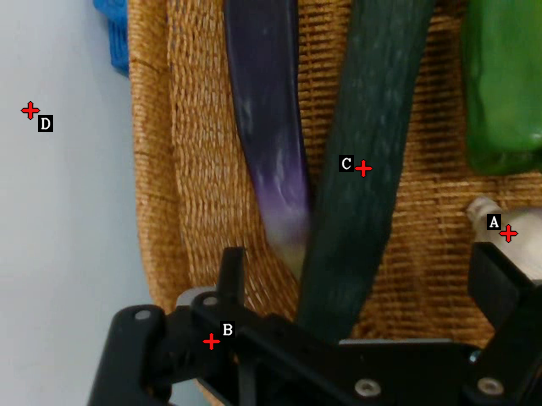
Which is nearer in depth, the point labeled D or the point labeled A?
The point labeled A is closer.
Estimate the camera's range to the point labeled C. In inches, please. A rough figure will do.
Looks like 9 in.
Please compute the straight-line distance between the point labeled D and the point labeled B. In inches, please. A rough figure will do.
They're about 13 in apart.
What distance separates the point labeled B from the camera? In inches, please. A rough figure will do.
Estimated at 5 in.
